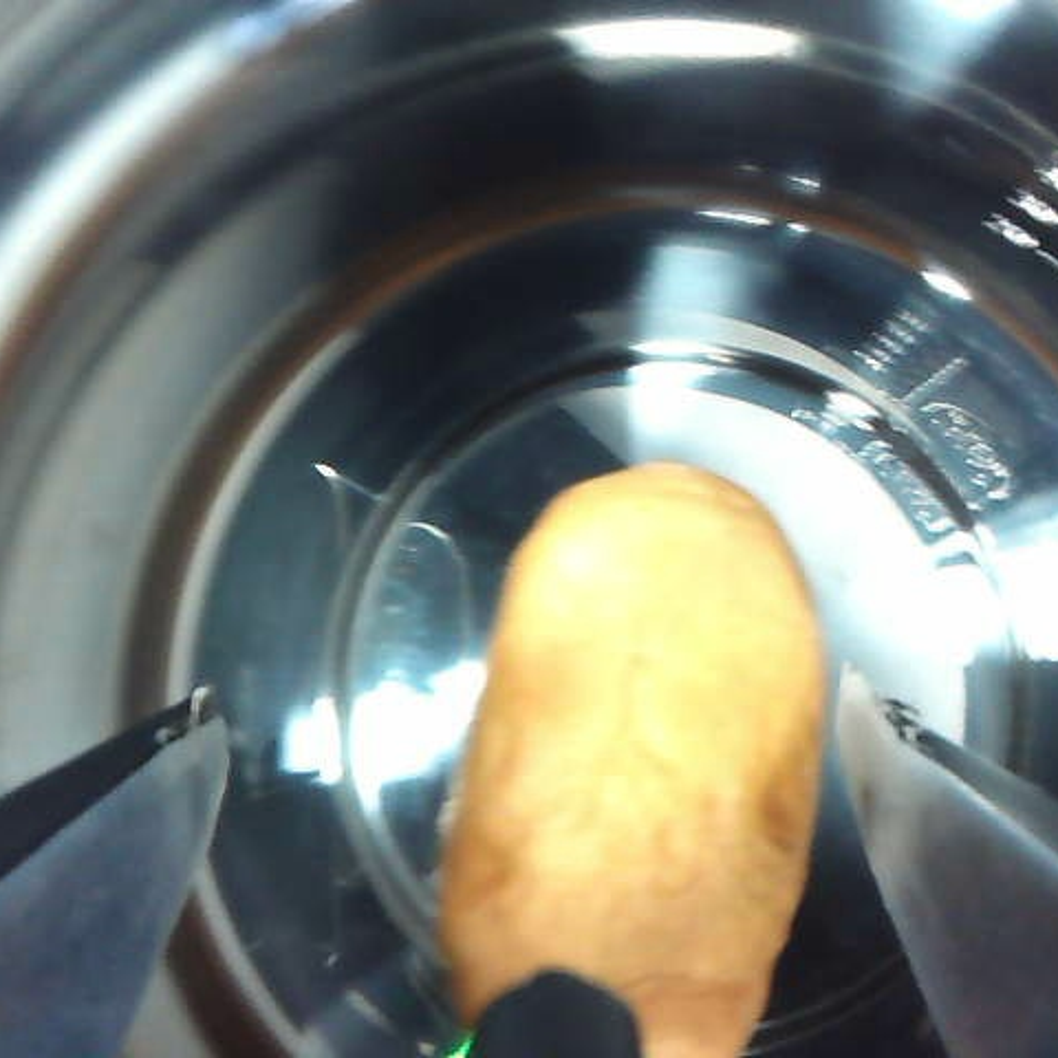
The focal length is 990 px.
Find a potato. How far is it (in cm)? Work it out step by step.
Pixel: (633, 739)
Endpoints: (462, 752), (819, 777)
Size in pixels = √((819 - 462)² + (777 - 752)²) = 358 px
Physical size ≈ 4.9 cm
Depth = focal length × physical size / size in pixels = 990 × 4.9 / 358 = 13.6 cm
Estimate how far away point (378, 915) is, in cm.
19.3
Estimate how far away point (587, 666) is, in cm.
13.0
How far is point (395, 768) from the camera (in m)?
0.206
